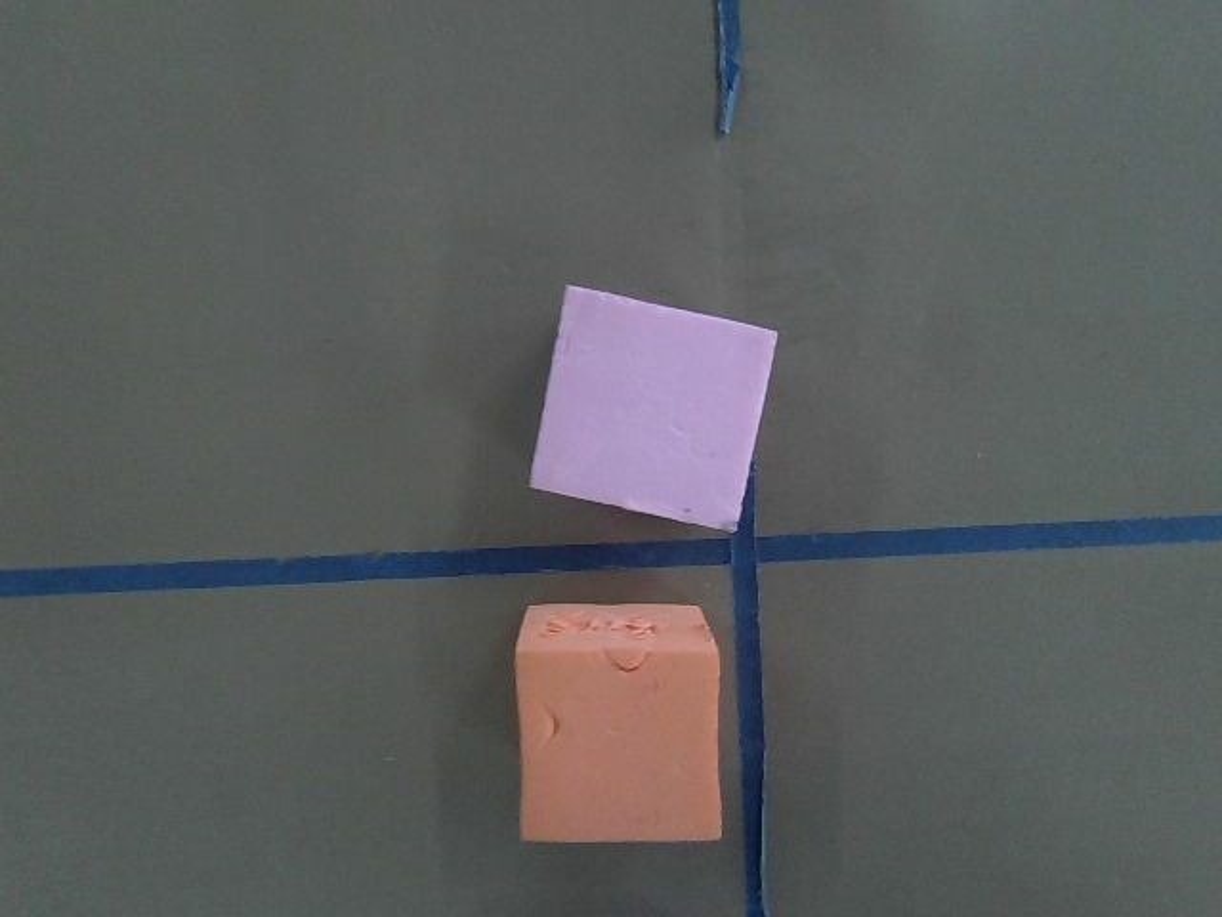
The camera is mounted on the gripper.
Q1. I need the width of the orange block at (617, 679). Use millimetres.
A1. approx. 58 millimetres

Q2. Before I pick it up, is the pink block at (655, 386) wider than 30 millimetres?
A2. yes

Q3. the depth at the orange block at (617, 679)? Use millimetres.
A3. approx. 259 millimetres

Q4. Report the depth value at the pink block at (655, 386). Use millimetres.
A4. approx. 256 millimetres

